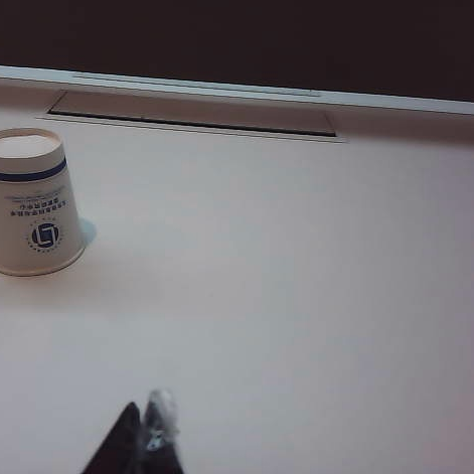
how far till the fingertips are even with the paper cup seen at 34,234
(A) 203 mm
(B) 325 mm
(A)
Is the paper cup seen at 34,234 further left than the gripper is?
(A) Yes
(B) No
(A)
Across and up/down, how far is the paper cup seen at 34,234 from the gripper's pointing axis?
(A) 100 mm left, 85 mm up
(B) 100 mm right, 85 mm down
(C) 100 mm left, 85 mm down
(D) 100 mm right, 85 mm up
(C)
